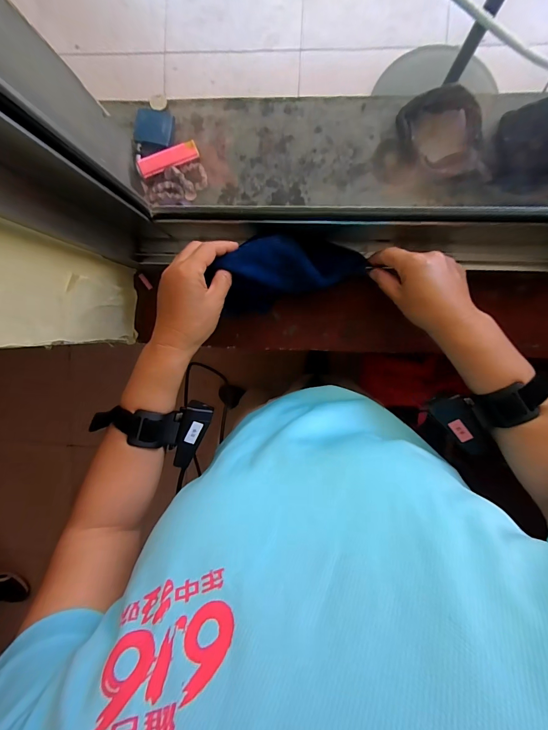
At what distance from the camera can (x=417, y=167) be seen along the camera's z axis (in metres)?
0.429

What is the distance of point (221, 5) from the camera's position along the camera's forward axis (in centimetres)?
113.8

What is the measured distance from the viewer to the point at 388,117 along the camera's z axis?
1.430 feet

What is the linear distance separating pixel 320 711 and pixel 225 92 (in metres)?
1.518

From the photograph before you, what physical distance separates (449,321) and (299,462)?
20.7 cm

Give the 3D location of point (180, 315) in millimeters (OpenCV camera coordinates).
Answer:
(-94, -49, 343)

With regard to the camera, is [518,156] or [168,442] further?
[518,156]

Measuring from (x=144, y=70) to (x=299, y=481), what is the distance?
1479 mm

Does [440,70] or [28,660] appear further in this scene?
[440,70]

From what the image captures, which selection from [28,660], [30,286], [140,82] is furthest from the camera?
[140,82]

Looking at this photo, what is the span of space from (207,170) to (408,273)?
0.981 feet

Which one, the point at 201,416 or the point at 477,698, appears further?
the point at 201,416

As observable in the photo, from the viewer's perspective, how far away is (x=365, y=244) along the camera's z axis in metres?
0.440

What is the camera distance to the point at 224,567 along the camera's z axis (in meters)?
0.199

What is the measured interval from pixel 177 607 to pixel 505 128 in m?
0.572

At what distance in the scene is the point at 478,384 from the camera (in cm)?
33.5

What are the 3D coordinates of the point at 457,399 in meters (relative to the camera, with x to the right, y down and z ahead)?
(0.188, 0.036, 0.353)

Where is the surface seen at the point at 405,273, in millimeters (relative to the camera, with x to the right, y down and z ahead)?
(137, -95, 356)

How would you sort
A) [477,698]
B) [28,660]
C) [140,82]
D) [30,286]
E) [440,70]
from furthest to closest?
[140,82]
[440,70]
[30,286]
[28,660]
[477,698]

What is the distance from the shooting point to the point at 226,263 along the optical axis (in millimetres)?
376

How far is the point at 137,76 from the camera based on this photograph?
1153 millimetres

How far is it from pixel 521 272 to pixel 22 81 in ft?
1.781

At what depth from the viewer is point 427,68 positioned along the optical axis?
3.514 ft
